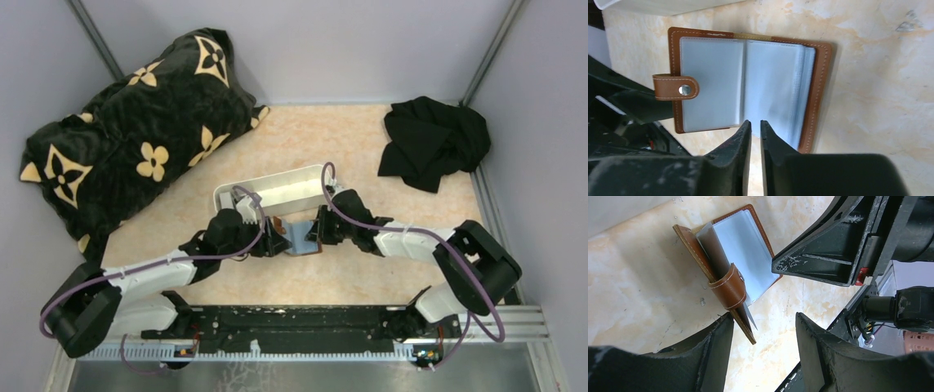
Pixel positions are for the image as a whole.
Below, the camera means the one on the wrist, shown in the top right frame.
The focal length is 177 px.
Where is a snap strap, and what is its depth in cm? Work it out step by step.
Location: (675, 87)
Opposite edges: (676, 76), (676, 100)
Apparent size = 100 - 76 = 24 px
Actual size ≈ 2.1 cm
Depth = focal length × actual size / apparent size = 177 × 2.1 / 24 = 15.5 cm
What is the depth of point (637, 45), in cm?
36.9
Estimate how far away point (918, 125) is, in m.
0.11
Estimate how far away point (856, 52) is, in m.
0.12
